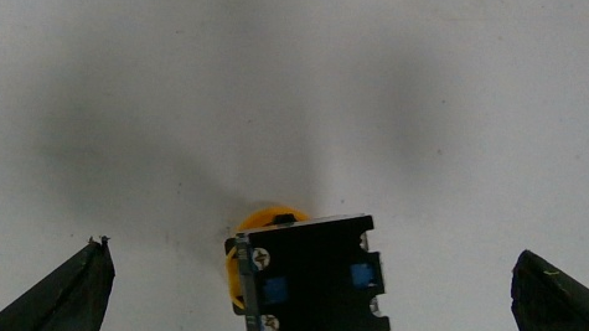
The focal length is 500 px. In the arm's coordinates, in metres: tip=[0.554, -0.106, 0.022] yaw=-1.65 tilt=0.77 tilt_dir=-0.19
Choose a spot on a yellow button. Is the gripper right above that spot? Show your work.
Yellow button: at (309, 283)
Spot straight below the gripper: (286, 248)
Error right in the image ~ 0.006 m
Error up in the image ~ -0.009 m
Image right, in the arm's axes = (cos(yaw), sin(yaw)) = (cos(-1.65), sin(-1.65)) = (-0.079, -0.997)
Image up, in the arm's axes = (-sin(yaw), cos(yaw)) = (0.997, -0.079)
Move = error right * image right + error up * image up = 0.006 * (-0.079, -0.997) + (-0.009) * (0.997, -0.079) = (-0.009, -0.005) m
New position = tip + move = (0.554, -0.106) + (-0.009, -0.005) = (0.545, -0.111) m
Length of the move = sqrt((-0.009)**2 + (-0.005)**2) = 0.010 m
Lined up (within 0.02 m)? 0.010 < 0.02, so yes
